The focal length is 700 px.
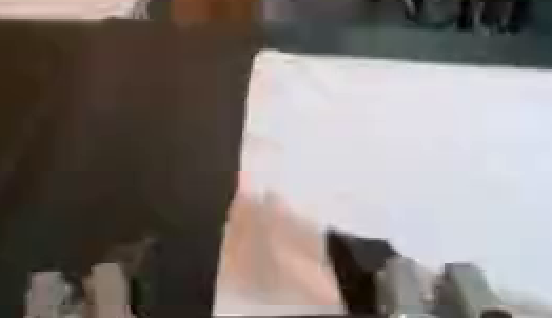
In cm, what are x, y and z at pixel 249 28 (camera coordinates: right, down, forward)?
(-2.4, -11.6, 61.0)

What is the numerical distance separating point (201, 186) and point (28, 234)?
0.097 meters

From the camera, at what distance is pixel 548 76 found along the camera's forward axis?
542 mm

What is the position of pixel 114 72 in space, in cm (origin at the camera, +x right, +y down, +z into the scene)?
(-12.3, -6.6, 51.7)

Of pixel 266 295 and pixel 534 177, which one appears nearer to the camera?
pixel 266 295

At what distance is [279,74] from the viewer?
20.62 inches

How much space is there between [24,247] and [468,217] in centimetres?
22.6

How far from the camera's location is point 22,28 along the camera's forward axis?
59.3 centimetres

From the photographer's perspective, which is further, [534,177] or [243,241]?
[534,177]

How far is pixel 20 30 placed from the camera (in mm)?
587

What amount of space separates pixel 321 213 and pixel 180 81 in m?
0.189

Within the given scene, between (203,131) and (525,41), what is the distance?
321mm

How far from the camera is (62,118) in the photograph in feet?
1.478

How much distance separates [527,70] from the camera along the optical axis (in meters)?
0.549

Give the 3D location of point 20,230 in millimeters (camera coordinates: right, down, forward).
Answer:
(-131, 36, 349)

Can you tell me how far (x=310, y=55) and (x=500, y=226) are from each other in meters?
0.237

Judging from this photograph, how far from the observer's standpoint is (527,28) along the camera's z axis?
328.2 centimetres

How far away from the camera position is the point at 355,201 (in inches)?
15.06

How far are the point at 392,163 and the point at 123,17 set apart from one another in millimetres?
322

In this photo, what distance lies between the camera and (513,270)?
33.7 centimetres
